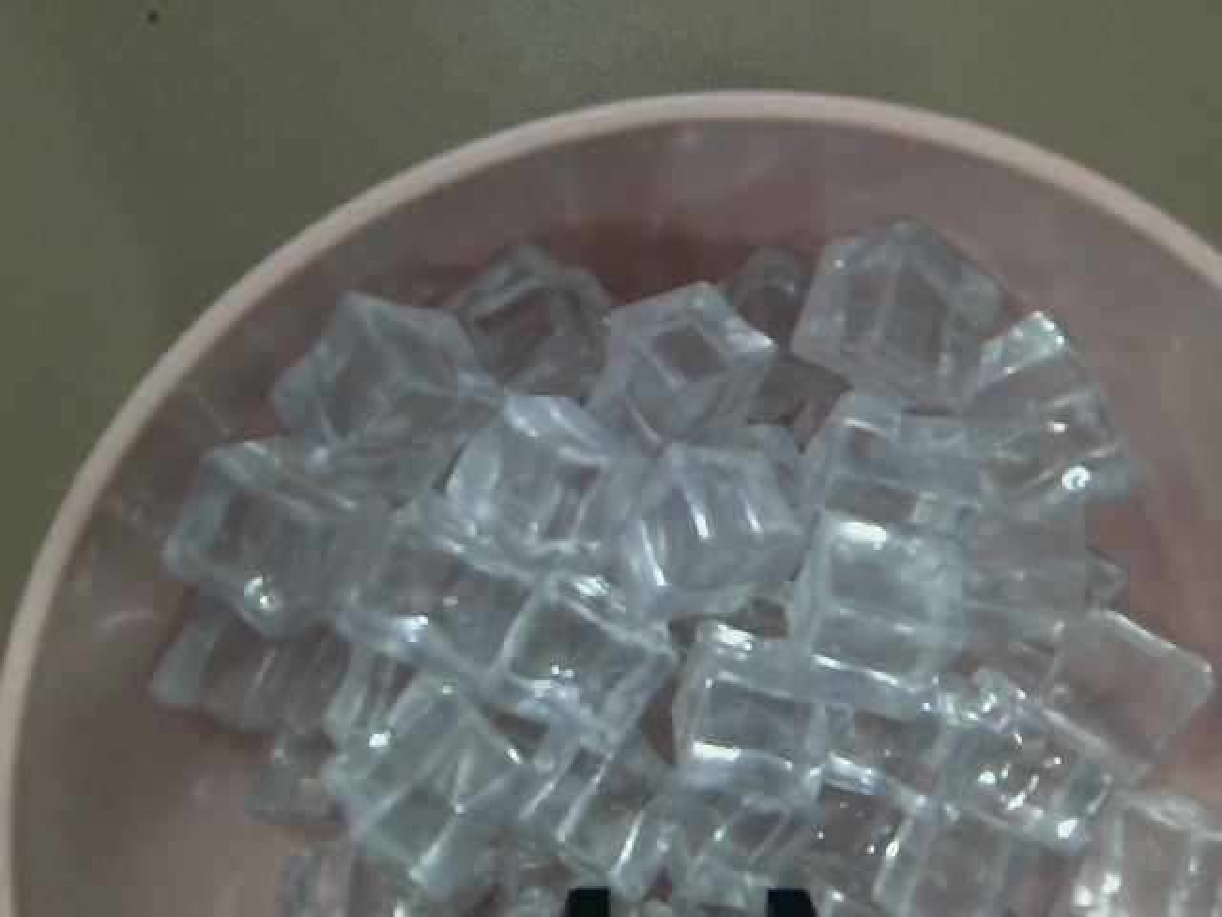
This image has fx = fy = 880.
How much jaw opening does the ice @ (919,310) require?
Answer:
Roughly 3 cm
Looking at this photo, what's the depth of the ice @ (919,310)?
Answer:
Roughly 15 cm
